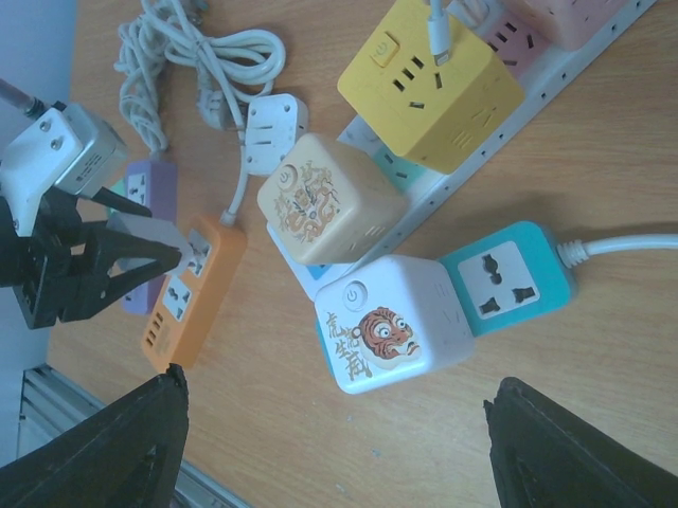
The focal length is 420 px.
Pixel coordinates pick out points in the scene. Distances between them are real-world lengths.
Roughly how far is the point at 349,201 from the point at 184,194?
27.9 centimetres

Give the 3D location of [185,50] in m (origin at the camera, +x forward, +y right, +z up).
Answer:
(0.402, -0.146, 0.195)

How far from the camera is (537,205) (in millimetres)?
239

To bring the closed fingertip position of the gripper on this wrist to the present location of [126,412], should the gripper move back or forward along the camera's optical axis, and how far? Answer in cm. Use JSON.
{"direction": "back", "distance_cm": 2.4}

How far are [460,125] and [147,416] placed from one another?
0.177 m

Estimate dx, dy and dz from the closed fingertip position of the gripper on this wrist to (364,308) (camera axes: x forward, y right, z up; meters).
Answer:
(0.104, 0.013, 0.006)

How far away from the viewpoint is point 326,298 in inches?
8.43

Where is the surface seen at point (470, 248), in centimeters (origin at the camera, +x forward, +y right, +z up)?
(23.0, 7.5, 0.2)

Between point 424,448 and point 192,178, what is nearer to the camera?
point 424,448

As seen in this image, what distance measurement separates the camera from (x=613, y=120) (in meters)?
0.218

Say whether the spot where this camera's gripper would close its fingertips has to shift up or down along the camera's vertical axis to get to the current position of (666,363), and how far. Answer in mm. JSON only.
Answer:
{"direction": "down", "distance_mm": 22}

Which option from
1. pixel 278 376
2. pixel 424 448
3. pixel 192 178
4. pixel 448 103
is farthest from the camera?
pixel 192 178

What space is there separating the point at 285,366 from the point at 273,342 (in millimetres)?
23

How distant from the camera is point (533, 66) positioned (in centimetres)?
21.4

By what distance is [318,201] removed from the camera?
219 mm

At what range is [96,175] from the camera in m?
0.243

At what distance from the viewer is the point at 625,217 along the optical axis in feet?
0.703

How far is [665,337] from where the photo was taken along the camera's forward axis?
204mm

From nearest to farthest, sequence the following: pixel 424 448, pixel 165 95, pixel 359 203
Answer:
pixel 359 203 → pixel 424 448 → pixel 165 95

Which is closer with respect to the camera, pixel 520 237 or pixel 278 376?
pixel 520 237

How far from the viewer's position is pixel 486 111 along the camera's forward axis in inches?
7.85

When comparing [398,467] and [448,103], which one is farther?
[398,467]

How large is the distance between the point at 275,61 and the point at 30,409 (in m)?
0.658

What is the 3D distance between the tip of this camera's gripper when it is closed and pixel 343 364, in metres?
0.111

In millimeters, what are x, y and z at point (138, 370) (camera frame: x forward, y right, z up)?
(475, -227, -138)

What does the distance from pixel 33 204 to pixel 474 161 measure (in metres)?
0.252

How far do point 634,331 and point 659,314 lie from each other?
1.4 centimetres
